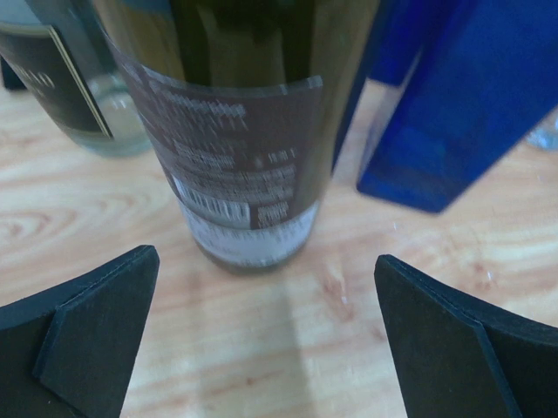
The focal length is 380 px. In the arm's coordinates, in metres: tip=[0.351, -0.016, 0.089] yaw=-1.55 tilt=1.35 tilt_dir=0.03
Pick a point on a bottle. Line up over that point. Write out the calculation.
Bottle: at (44, 32)
Where the gripper would land: (267, 306)
Error right in the picture ≈ -0.096 m
Error up in the picture ≈ 0.086 m
Picture right, in the arm's axes = (cos(yaw), sin(yaw)) = (cos(-1.55), sin(-1.55)) = (0.021, -1.000)
Picture up, in the arm's axes = (-sin(yaw), cos(yaw)) = (1.000, 0.021)
Move = error right × picture right + error up × picture up = -0.096 × (0.021, -1.000) + 0.086 × (1.000, 0.021) = (0.084, 0.098) m
Goal = tip + move = (0.351, -0.016) + (0.084, 0.098) = (0.435, 0.082) m
Distance to move = √(0.084² + 0.098²) = 0.129 m
Lined up before moving (within 0.02 m)? 0.129 ≥ 0.02, so no
